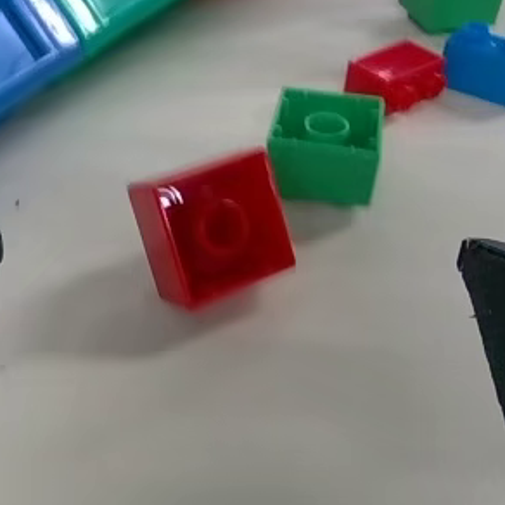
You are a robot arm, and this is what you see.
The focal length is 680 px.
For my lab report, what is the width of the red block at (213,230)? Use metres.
0.036m

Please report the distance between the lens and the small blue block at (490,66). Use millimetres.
251mm

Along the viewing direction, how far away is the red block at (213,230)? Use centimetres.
17.0cm

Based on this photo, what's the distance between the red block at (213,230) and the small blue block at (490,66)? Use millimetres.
146mm

